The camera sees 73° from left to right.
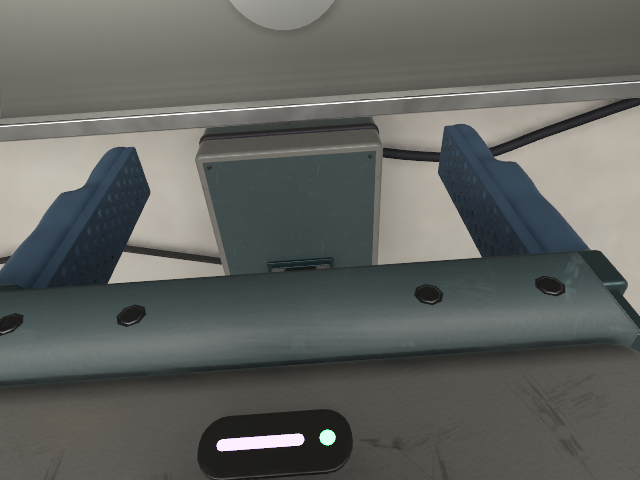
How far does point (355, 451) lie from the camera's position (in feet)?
0.17

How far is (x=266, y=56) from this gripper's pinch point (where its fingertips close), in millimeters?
209

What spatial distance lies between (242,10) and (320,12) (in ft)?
0.18

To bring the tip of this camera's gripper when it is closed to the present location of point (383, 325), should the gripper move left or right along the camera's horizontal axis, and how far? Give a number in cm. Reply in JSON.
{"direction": "right", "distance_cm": 2.0}

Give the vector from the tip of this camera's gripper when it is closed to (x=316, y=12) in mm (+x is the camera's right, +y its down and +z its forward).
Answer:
(8, -134, 148)

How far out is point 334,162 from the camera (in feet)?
3.25

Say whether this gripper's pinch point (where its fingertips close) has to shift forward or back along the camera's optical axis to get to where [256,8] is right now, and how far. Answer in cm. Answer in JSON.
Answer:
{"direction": "forward", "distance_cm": 14.5}

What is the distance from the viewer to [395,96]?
0.35m

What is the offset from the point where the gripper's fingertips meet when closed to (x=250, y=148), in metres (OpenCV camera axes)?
(-0.148, -0.179, 0.817)

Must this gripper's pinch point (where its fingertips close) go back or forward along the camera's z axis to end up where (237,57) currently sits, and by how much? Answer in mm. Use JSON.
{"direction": "forward", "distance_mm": 172}

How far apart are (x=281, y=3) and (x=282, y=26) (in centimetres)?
1.5

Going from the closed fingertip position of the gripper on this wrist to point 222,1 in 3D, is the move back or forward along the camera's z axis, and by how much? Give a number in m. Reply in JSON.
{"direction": "forward", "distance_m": 0.148}

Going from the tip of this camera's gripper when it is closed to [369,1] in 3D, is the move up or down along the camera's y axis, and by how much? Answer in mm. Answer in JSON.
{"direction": "up", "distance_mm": 144}

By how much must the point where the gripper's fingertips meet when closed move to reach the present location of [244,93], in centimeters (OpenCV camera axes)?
(-5.1, -9.0, 19.0)

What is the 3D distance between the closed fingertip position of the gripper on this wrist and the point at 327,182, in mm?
869

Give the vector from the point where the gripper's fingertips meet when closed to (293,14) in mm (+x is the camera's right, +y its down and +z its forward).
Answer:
(-9, -132, 148)

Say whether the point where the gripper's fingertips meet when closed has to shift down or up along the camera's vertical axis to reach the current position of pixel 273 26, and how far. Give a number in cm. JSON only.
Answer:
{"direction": "up", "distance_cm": 12.6}

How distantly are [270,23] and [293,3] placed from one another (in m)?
0.02

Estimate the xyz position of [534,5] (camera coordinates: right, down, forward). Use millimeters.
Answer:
(160, -175, 321)

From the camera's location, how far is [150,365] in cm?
6.4
